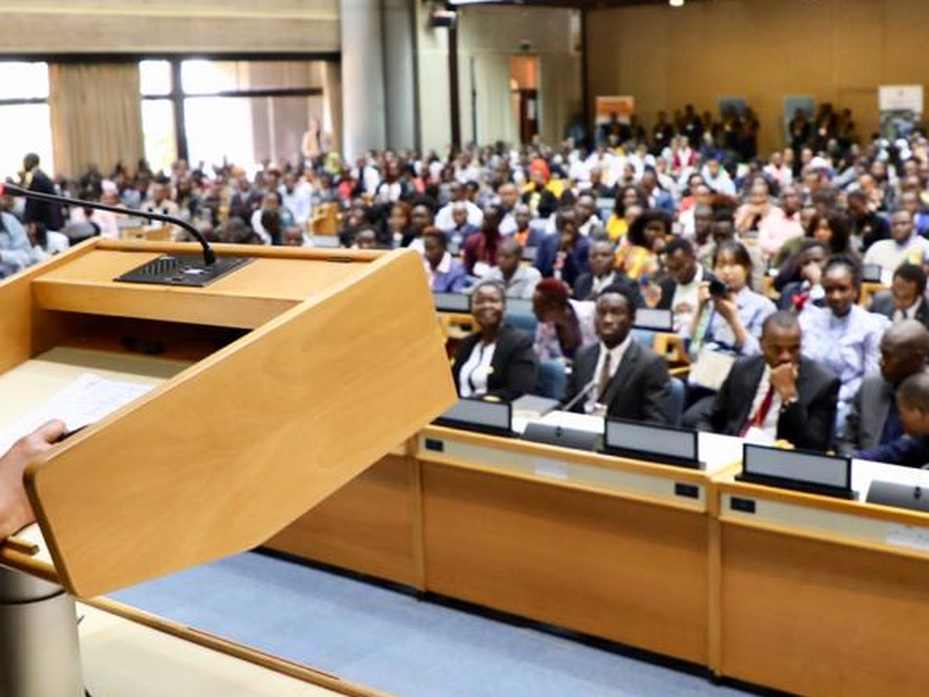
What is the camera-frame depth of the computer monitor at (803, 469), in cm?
401.6
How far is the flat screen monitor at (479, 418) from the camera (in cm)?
485.2
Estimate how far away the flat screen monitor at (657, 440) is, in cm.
435.9
